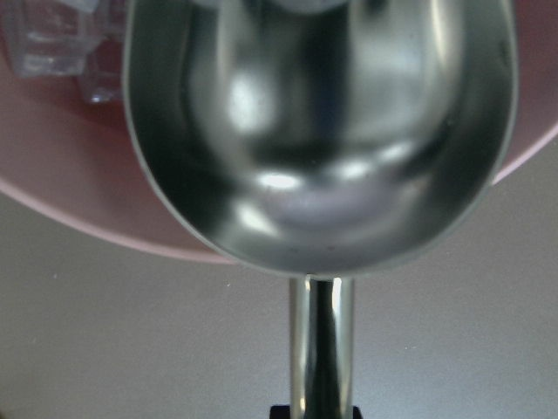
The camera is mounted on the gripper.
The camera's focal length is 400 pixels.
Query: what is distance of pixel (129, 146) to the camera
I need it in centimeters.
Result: Around 13.4 cm.
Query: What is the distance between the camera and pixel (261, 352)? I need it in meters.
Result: Around 0.231 m.
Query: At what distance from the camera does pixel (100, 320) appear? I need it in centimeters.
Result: Around 20.8 cm.
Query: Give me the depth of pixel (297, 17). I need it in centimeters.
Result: Around 10.5 cm.
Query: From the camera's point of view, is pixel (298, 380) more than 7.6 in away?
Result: No.
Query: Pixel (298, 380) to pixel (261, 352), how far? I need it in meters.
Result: Around 0.142 m.
